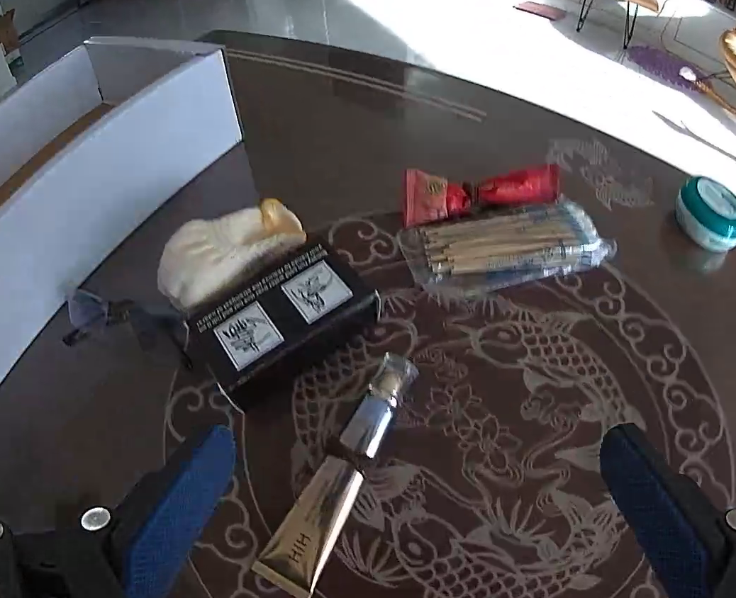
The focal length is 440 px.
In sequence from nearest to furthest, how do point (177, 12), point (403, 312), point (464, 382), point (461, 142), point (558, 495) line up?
point (558, 495), point (464, 382), point (403, 312), point (461, 142), point (177, 12)

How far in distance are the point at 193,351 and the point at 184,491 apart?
0.204 meters

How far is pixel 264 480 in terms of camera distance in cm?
22.2

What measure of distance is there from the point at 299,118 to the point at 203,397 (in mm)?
296

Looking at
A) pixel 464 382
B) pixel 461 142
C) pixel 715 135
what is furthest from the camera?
pixel 715 135

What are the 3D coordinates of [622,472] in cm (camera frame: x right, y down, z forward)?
(5.8, 4.1, 8.3)

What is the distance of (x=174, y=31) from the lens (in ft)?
7.257

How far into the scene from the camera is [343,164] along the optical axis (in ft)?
1.210

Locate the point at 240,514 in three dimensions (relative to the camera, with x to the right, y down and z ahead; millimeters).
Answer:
(-72, 116, 211)

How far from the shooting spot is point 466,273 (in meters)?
0.290

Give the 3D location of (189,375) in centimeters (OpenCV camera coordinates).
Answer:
(-11.5, 4.8, 26.1)

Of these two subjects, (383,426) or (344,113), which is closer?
(383,426)

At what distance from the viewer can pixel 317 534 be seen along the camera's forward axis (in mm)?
193

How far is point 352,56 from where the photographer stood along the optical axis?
502 millimetres

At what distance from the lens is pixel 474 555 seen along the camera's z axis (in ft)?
0.627

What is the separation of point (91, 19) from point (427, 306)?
15.584ft

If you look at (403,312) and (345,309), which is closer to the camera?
(345,309)

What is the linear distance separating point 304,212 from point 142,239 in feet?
0.469

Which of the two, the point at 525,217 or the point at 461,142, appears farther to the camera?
the point at 461,142

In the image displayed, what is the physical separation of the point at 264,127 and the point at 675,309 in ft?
1.336

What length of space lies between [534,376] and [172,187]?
0.327 m

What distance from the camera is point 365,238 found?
31.6 cm

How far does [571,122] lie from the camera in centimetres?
40.1
